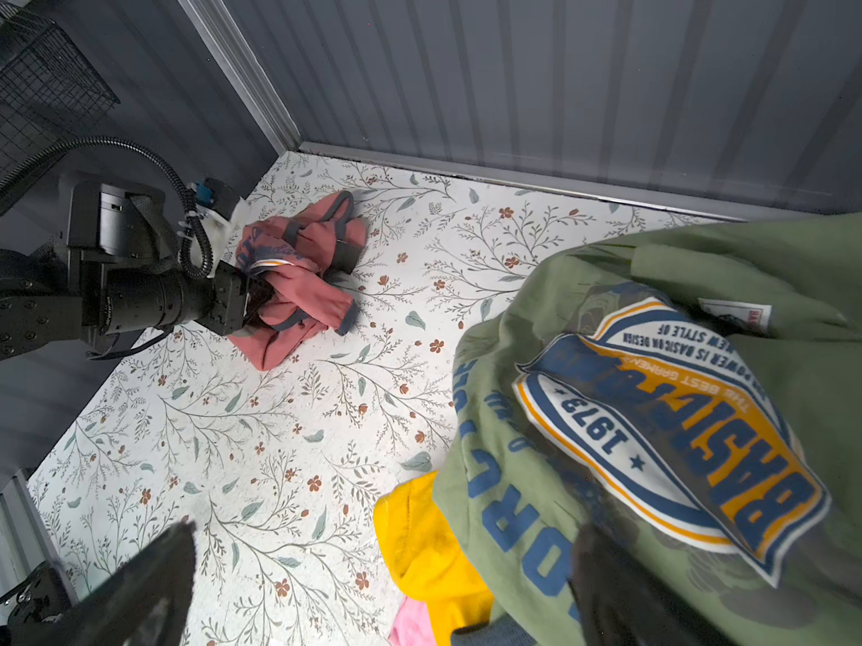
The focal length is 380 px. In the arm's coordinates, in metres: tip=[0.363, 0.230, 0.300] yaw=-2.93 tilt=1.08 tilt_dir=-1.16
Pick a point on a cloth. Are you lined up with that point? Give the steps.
Cloth: at (773, 284)
Spot straight below the gripper: (467, 567)
Offset right in the picture ≈ 0.215 m
Offset up in the picture ≈ 0.147 m
Picture right, in the arm's axes = (cos(yaw), sin(yaw)) = (cos(-2.93), sin(-2.93)) = (-0.978, -0.210)
Picture up, in the arm's axes = (-sin(yaw), cos(yaw)) = (0.210, -0.978)
Move = offset right * picture right + offset up * picture up = 0.215 * (-0.978, -0.210) + 0.147 * (0.210, -0.978) = (-0.179, -0.189) m
New position = tip + move = (0.363, 0.230) + (-0.179, -0.189) = (0.184, 0.041) m
Length of the move = sqrt((-0.179)^2 + (-0.189)^2) = 0.260 m
Lined up (within 0.02 m)? 0.260 >= 0.02, so no
